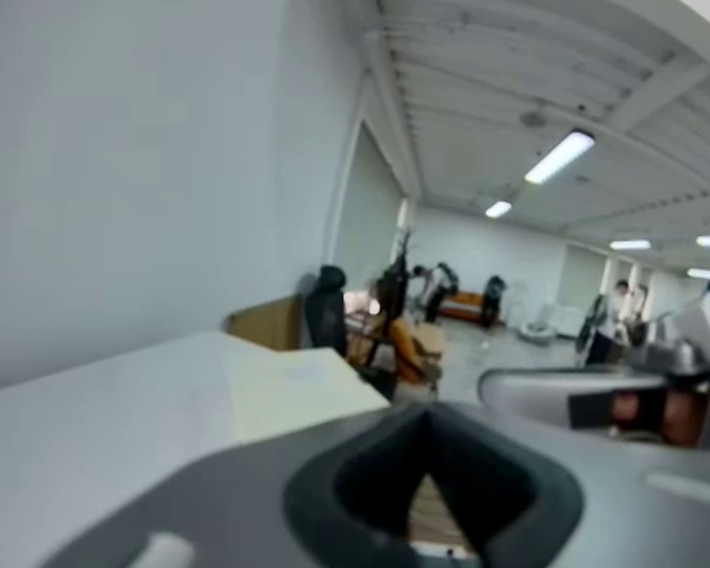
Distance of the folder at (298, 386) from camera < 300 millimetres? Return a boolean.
False
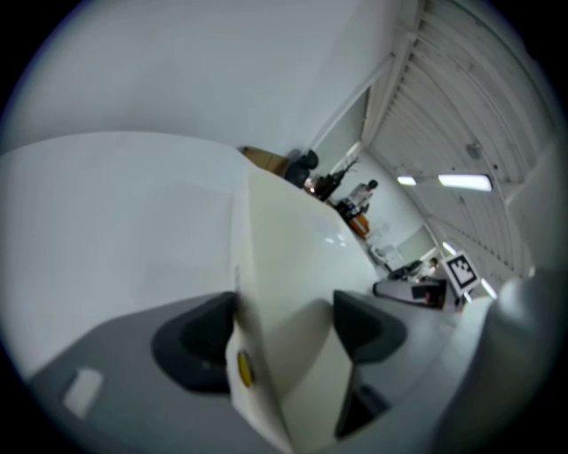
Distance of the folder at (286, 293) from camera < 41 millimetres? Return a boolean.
False
